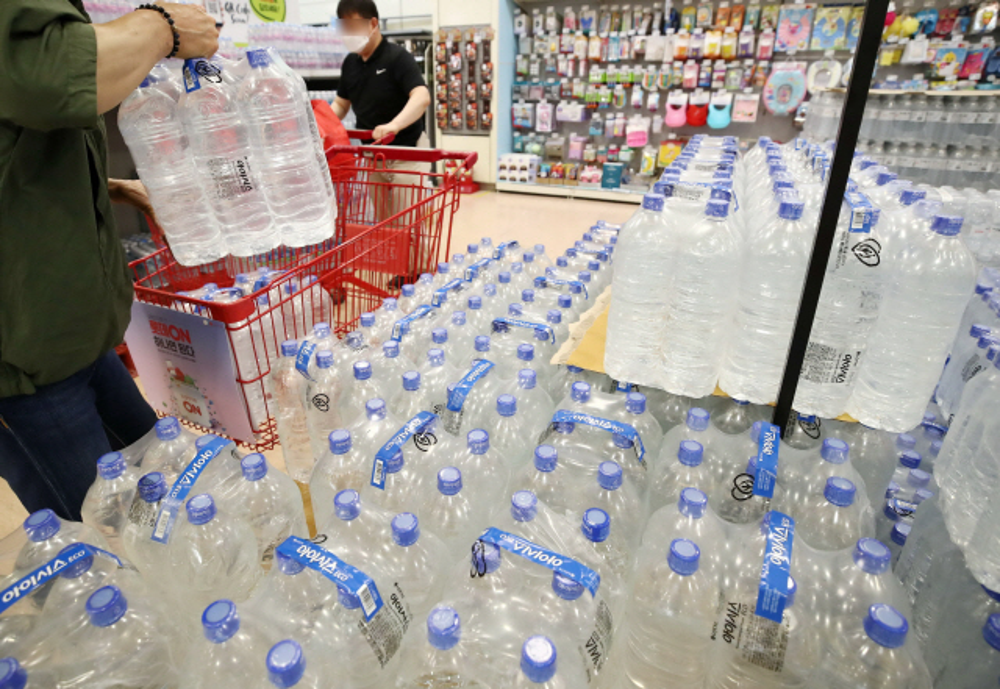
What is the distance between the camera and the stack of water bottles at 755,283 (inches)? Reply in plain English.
The estimated depth of the stack of water bottles at 755,283 from the camera is 36.5 in.
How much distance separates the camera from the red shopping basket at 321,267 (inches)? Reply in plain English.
The camera sees the red shopping basket at 321,267 at a depth of 55.3 in.
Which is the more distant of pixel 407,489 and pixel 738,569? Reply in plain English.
Of pixel 407,489 and pixel 738,569, the one with the larger depth is pixel 407,489.
